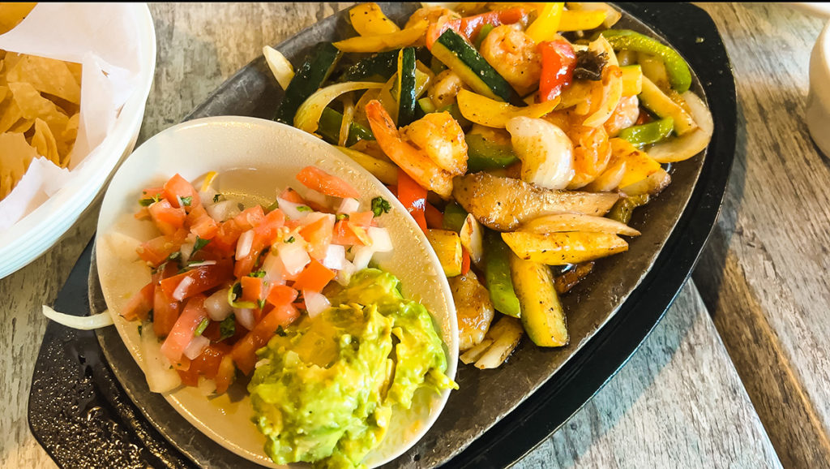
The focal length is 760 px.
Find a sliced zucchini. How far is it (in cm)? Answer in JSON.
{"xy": [539, 303], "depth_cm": 31.5}
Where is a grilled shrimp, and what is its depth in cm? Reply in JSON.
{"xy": [408, 152], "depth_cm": 32.2}
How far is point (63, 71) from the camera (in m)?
0.318
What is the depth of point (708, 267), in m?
0.384
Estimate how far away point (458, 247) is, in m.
0.316
